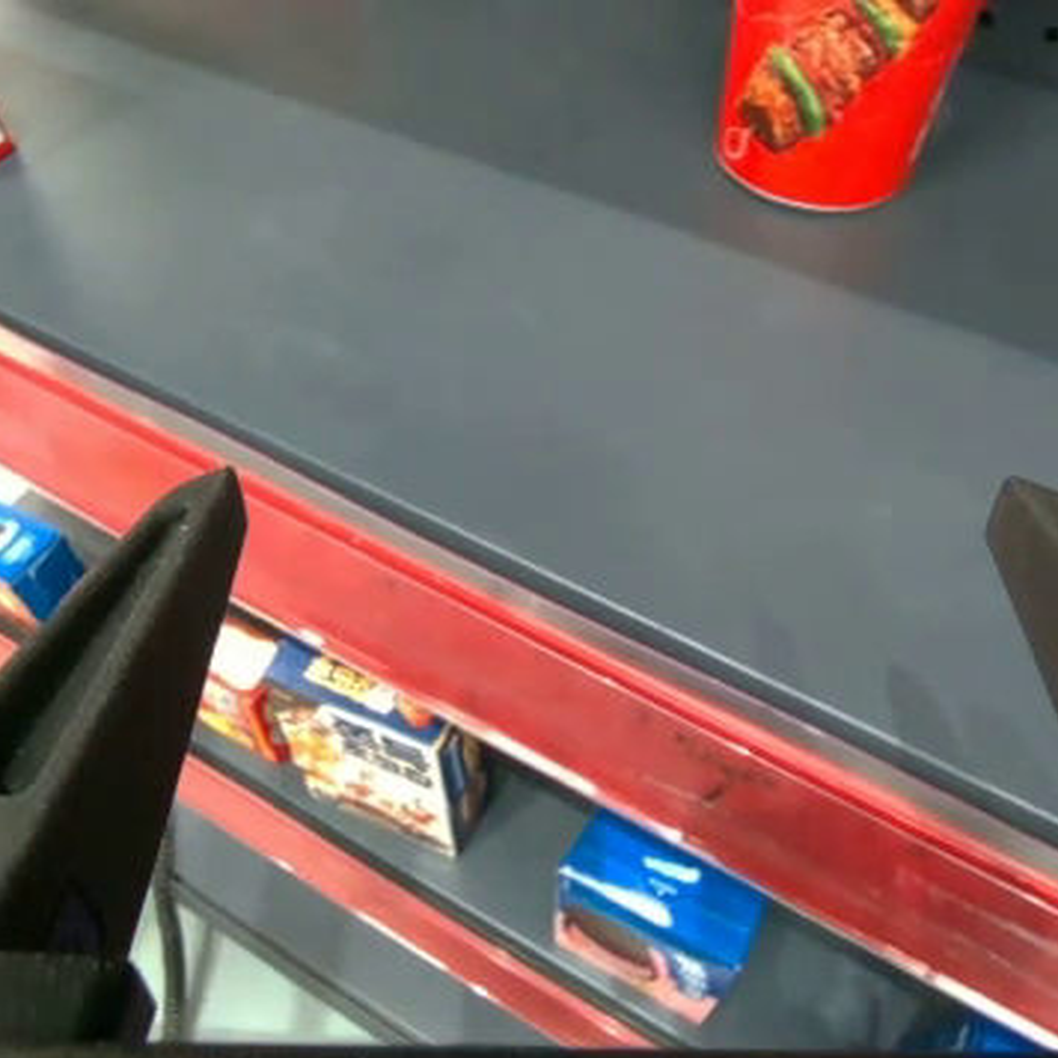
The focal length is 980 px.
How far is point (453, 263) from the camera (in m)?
0.324
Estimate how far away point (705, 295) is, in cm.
32.1
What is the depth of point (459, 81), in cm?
38.4
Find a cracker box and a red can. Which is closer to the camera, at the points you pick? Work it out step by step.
Cracker box: at (661, 919), depth ≈ 45.3 cm
Red can: at (839, 63), depth ≈ 30.6 cm
Comparison: 30.6 < 45.3
Closer: red can
